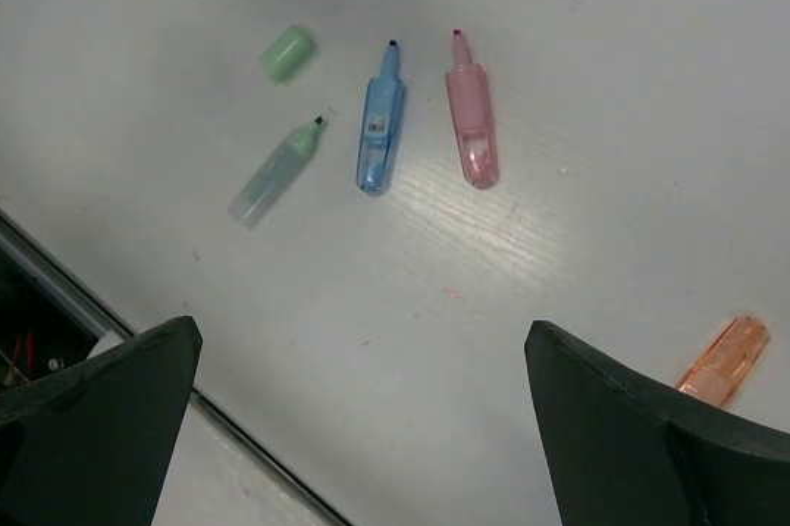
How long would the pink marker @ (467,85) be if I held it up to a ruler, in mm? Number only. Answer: 116
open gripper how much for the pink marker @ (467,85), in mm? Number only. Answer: 27
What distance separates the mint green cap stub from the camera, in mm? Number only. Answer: 446
